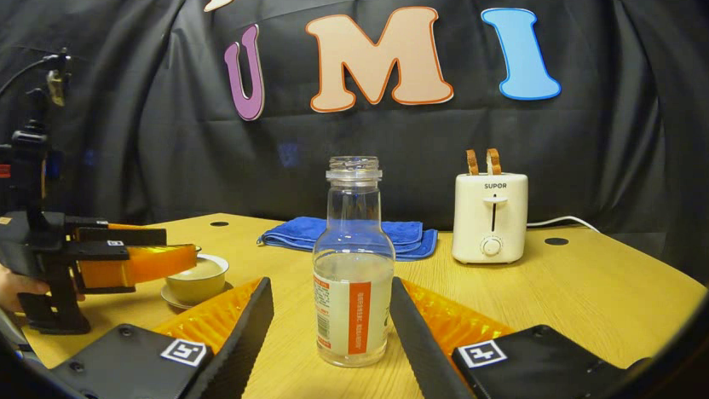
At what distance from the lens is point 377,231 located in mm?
180

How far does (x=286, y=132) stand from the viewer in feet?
2.333

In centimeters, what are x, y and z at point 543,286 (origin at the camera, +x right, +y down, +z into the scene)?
(24.8, 14.0, 28.4)

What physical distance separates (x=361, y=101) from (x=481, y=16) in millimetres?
412

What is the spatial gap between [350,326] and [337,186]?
11.1cm

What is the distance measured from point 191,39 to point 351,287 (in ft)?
3.834

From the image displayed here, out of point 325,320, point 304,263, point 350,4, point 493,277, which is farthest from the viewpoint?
point 350,4

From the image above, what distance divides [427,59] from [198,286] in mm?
667

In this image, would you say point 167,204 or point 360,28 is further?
point 167,204

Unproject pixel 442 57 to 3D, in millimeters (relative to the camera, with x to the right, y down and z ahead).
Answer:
(217, -372, 545)

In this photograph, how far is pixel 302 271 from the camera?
39.9cm

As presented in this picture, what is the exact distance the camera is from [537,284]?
294mm

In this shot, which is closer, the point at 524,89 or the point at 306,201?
the point at 524,89

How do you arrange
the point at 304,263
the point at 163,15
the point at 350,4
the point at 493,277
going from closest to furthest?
the point at 493,277 < the point at 304,263 < the point at 350,4 < the point at 163,15

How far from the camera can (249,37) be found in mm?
690

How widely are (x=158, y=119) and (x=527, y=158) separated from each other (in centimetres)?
120.6

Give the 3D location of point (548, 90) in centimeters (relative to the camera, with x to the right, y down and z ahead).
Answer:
(46.4, -26.6, 47.7)

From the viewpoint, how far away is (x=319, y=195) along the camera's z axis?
718mm

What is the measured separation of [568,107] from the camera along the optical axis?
467 millimetres

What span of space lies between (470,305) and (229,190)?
2.500 feet

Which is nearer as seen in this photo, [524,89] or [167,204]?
[524,89]

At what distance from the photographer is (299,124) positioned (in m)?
0.695

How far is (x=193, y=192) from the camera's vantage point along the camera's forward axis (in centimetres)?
84.8
